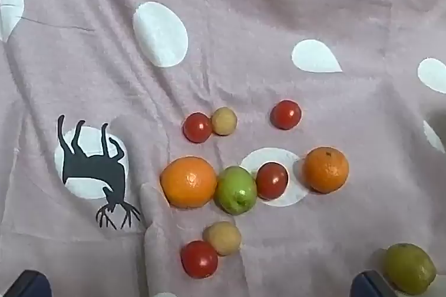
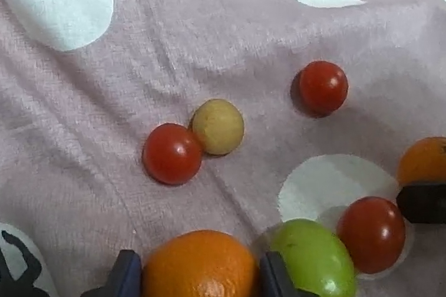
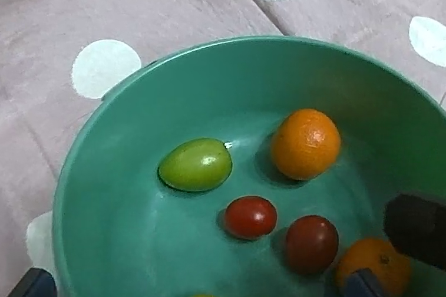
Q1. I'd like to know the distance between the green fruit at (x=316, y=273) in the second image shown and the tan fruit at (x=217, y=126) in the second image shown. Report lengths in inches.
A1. 3.4in

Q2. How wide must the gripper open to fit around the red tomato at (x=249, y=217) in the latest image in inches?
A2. 1.3in

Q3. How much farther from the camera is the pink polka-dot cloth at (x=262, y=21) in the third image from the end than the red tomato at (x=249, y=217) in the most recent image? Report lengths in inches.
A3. 7.8in

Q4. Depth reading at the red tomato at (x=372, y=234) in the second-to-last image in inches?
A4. 5.1in

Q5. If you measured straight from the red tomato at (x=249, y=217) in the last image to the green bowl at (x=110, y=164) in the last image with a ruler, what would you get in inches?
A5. 3.3in

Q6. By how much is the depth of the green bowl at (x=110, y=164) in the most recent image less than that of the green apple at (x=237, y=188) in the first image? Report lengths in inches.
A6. 3.8in

